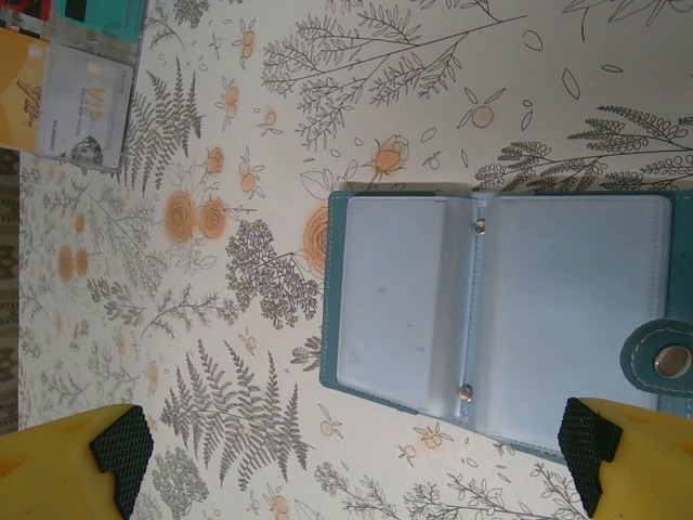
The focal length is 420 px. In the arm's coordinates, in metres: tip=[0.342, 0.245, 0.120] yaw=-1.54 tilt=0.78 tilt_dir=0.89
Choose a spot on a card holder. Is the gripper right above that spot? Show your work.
Card holder: at (498, 303)
Spot straight below the gripper: (497, 353)
Error right in the image: about 0.002 m
Error up in the image: about 0.020 m
Image right, in the arm's axes = (cos(yaw), sin(yaw)) = (cos(-1.54), sin(-1.54)) = (0.031, -1.000)
Image up, in the arm's axes = (-sin(yaw), cos(yaw)) = (1.000, 0.031)
Move = error right * image right + error up * image up = 0.002 * (0.031, -1.000) + 0.020 * (1.000, 0.031) = (0.020, -0.001) m
Target = tip + move = (0.342, 0.245) + (0.020, -0.001) = (0.362, 0.244) m
Length of the move = sqrt(0.020^2 + (-0.001)^2) = 0.02002 m
Lined up (within 0.02 m)? 0.02002 >= 0.02, so no
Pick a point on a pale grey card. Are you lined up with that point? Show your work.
Pale grey card: at (87, 108)
Spot straight below the gripper: (497, 353)
Error right in the image: about -0.318 m
Error up in the image: about 0.175 m
Image right, in the arm's axes = (cos(yaw), sin(yaw)) = (cos(-1.54), sin(-1.54)) = (0.031, -1.000)
Image up, in the arm's axes = (-sin(yaw), cos(yaw)) = (1.000, 0.031)
Move = error right * image right + error up * image up = -0.318 * (0.031, -1.000) + 0.175 * (1.000, 0.031) = (0.165, 0.323) m
Target = tip + move = (0.342, 0.245) + (0.165, 0.323) = (0.507, 0.568) m
Length of the move = sqrt(0.165^2 + 0.323^2) = 0.363 m
Lined up (within 0.02 m)? 0.363 >= 0.02, so no
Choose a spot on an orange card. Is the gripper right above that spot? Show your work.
Orange card: at (22, 92)
Spot straight below the gripper: (497, 353)
Error right in the image: about -0.339 m
Error up in the image: about 0.182 m
Image right, in the arm's axes = (cos(yaw), sin(yaw)) = (cos(-1.54), sin(-1.54)) = (0.031, -1.000)
Image up, in the arm's axes = (-sin(yaw), cos(yaw)) = (1.000, 0.031)
Move = error right * image right + error up * image up = -0.339 * (0.031, -1.000) + 0.182 * (1.000, 0.031) = (0.171, 0.345) m
Target = tip + move = (0.342, 0.245) + (0.171, 0.345) = (0.513, 0.590) m
Length of the move = sqrt(0.171^2 + 0.345^2) = 0.385 m
Lined up (within 0.02 m)? 0.385 >= 0.02, so no
